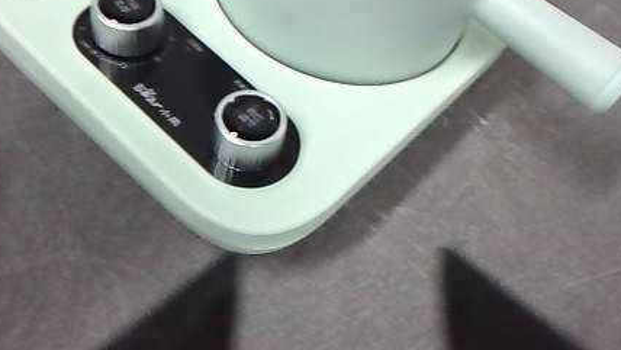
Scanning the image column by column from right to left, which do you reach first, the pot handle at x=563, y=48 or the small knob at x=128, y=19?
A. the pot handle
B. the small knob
A
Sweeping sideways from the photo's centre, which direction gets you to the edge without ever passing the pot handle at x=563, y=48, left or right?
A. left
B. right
A
